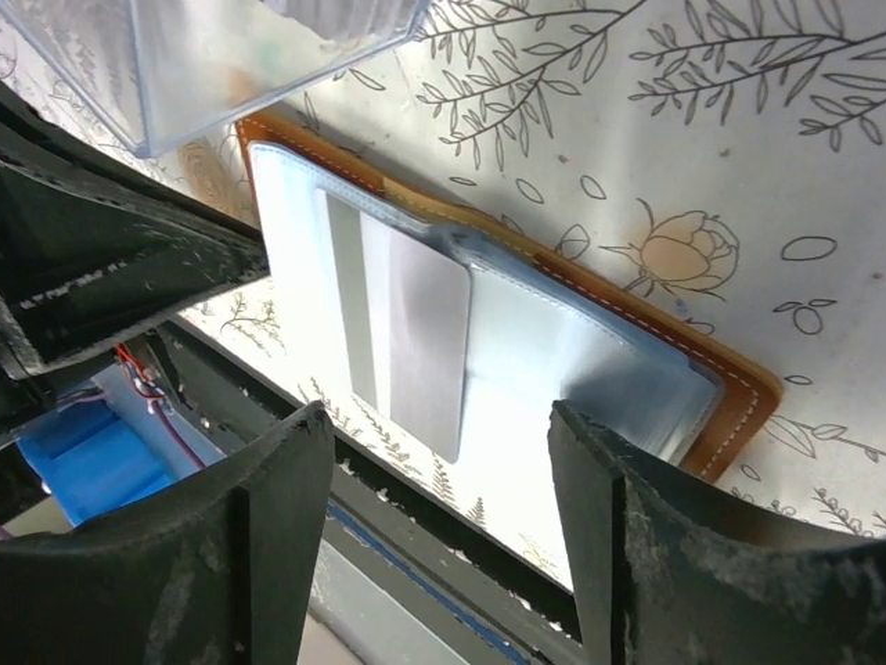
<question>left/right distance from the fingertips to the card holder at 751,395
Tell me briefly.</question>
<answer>For the card holder at 751,395: 62 mm to the right.</answer>
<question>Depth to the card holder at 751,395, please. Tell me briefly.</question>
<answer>About 119 mm.</answer>
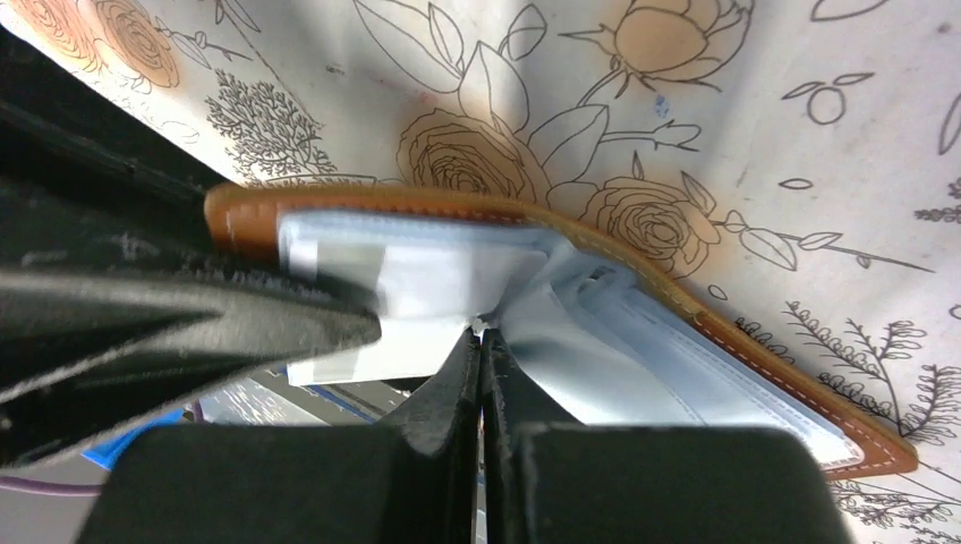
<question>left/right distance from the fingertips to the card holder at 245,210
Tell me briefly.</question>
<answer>For the card holder at 245,210: 42 mm to the left.</answer>
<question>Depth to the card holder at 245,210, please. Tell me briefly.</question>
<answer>About 88 mm.</answer>
